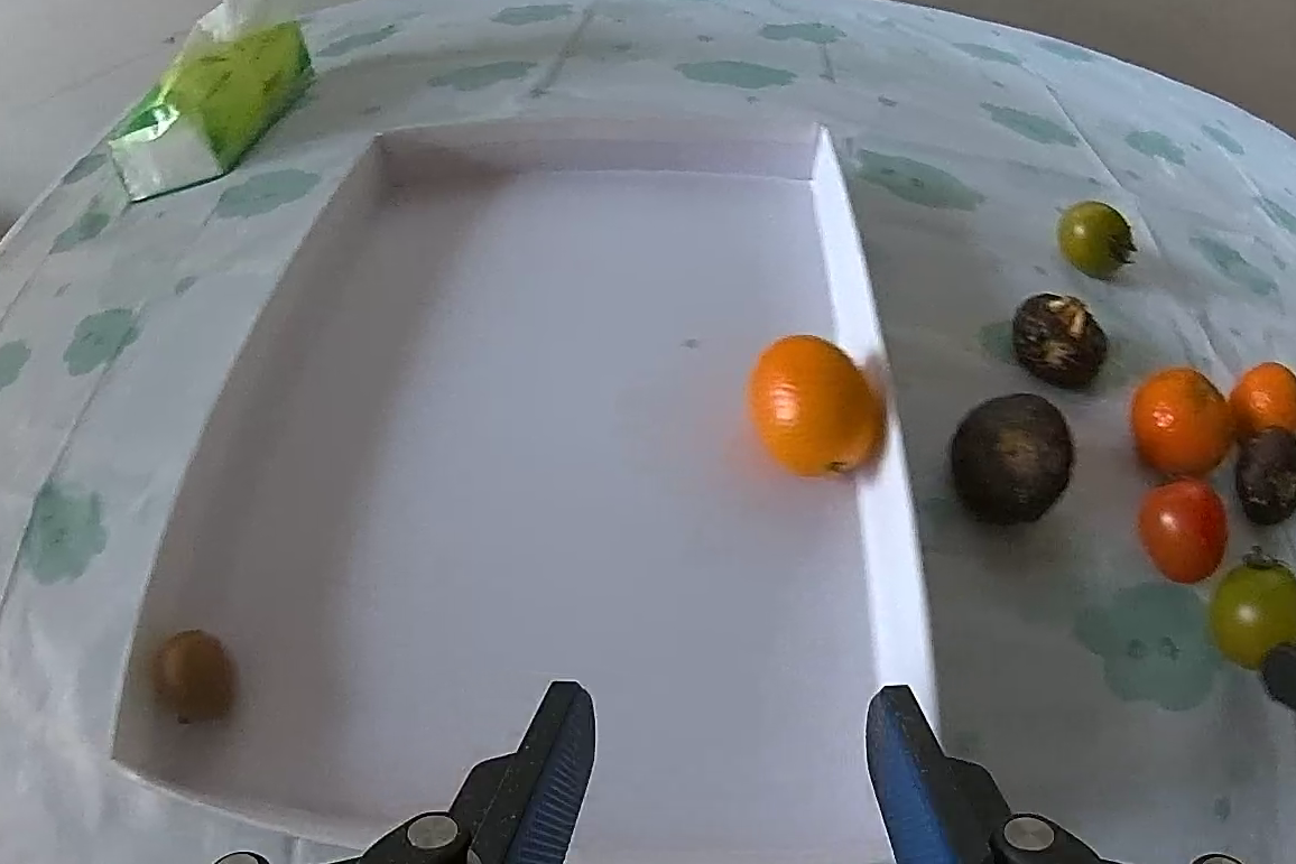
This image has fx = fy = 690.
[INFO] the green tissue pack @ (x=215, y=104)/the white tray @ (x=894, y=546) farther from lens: The green tissue pack
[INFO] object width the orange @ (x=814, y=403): 34 millimetres
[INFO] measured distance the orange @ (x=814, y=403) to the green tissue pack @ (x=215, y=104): 400 millimetres
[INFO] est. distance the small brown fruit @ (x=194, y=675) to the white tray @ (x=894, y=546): 193 millimetres
